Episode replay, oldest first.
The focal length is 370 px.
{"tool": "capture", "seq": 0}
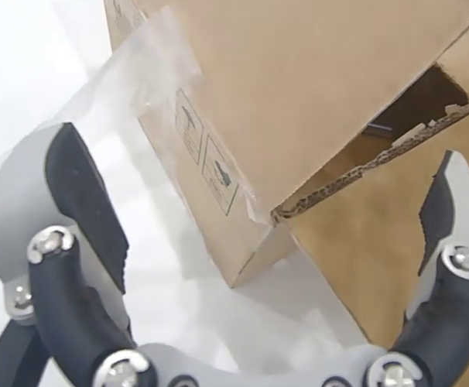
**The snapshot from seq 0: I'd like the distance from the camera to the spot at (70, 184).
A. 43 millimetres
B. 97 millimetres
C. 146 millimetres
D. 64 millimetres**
B.

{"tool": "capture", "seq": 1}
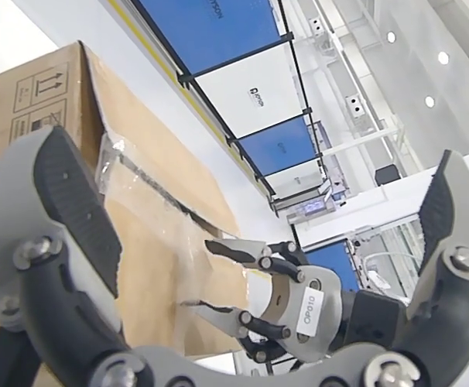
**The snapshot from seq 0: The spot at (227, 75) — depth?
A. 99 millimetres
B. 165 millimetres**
B.

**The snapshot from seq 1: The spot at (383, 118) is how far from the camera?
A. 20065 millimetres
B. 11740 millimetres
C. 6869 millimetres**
C.

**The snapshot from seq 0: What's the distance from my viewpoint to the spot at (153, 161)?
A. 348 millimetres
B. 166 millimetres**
A.

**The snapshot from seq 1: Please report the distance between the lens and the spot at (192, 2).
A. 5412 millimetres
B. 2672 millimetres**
B.

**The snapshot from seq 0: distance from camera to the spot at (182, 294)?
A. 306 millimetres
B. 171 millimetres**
A.

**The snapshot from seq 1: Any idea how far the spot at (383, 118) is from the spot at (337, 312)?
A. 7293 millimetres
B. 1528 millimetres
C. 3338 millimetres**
A.

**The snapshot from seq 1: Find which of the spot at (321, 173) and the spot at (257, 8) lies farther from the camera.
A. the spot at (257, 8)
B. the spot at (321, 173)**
B.

